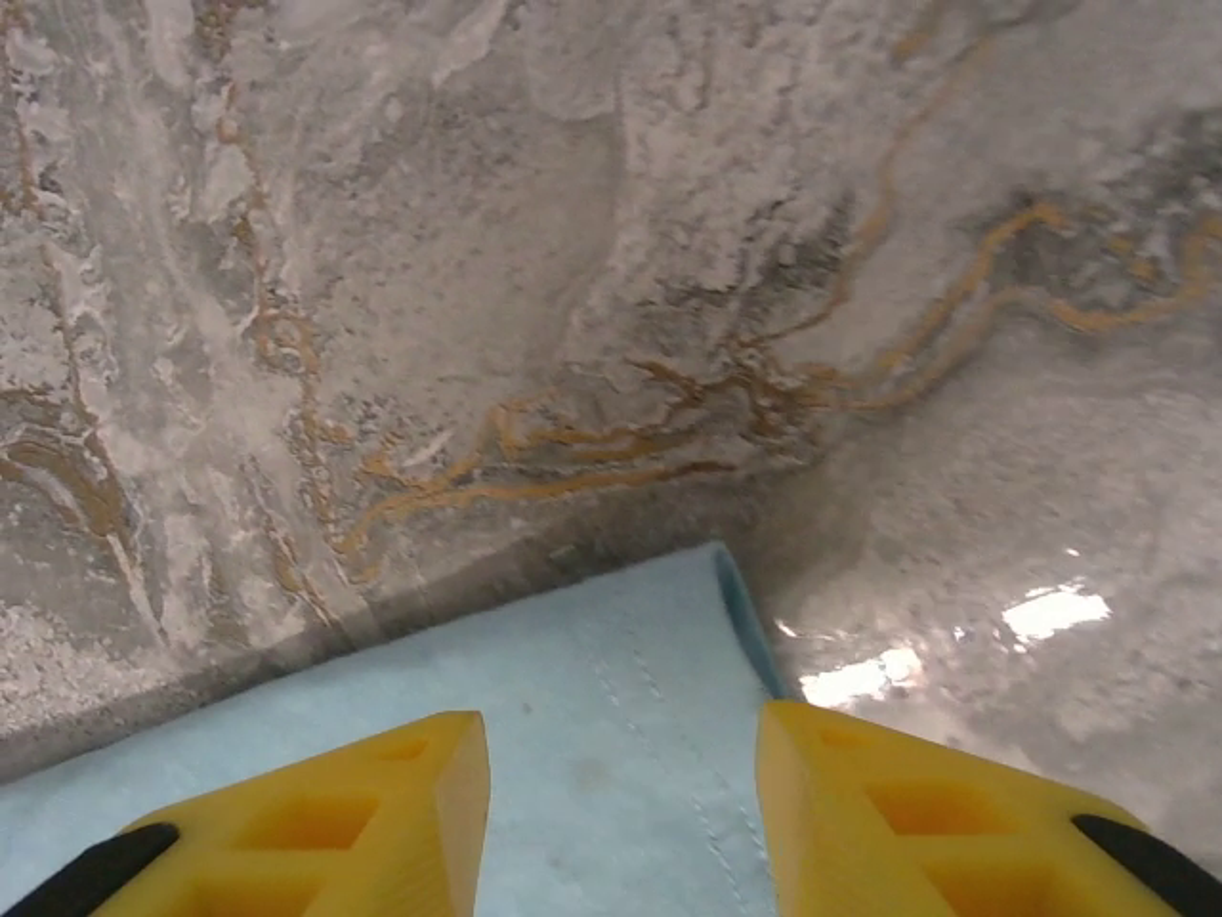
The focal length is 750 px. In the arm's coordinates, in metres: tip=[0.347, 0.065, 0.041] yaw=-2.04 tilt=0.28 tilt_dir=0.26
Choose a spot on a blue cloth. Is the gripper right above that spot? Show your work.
Blue cloth: at (617, 688)
Going straight down, the gripper lands at: (648, 653)
Error right in the image ≈ -0.005 m
Error up in the image ≈ -0.006 m
Image right, in the arm's axes = (cos(yaw), sin(yaw)) = (cos(-2.04), sin(-2.04)) = (-0.452, -0.892)
Image up, in the arm's axes = (-sin(yaw), cos(yaw)) = (0.892, -0.452)
Move = error right · image right + error up · image up = -0.005 · (-0.452, -0.892) + (-0.006) · (0.892, -0.452) = (-0.003, 0.007) m
New position = tip + move = (0.347, 0.065) + (-0.003, 0.007) = (0.344, 0.072) m
Distance to move = √((-0.003)² + 0.007²) = 0.008 m
Lined up (within 0.02 m)? 0.008 < 0.02, so yes
